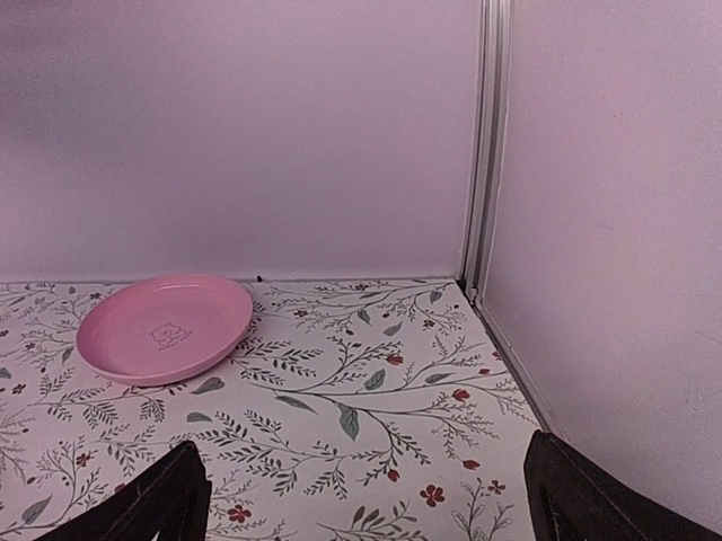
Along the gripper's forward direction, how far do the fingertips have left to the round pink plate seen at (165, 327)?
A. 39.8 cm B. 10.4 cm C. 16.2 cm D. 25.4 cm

D

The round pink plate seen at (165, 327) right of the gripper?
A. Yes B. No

B

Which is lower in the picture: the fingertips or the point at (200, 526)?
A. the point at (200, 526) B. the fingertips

A

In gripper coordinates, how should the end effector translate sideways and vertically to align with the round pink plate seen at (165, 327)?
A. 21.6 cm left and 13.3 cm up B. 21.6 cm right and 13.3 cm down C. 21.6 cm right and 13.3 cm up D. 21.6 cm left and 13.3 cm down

D

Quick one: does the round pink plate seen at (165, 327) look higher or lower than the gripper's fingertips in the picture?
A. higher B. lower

A

